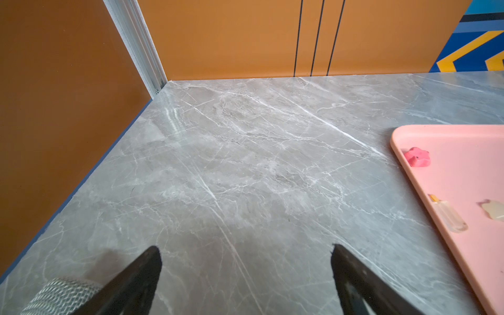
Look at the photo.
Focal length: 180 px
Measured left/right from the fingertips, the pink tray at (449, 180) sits 21 cm to the right.
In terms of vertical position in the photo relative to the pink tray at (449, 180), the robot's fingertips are further down.
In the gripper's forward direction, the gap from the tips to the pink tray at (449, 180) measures 9 cm.
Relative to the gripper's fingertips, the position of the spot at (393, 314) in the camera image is lower.
